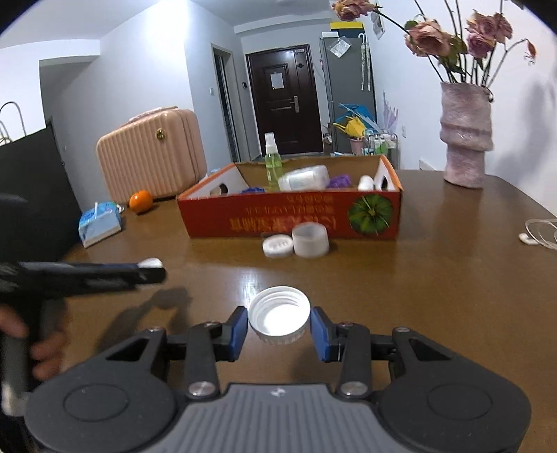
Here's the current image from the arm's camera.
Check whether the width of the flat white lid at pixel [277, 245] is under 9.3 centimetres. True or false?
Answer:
true
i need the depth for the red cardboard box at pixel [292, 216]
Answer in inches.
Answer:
approximately 13.6 inches
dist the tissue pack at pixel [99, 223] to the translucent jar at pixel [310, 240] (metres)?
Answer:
approximately 0.480 metres
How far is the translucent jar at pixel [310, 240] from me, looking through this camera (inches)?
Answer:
approximately 12.2 inches
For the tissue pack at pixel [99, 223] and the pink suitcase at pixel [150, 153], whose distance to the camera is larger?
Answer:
the pink suitcase
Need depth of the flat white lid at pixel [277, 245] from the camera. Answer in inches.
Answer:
approximately 13.3 inches
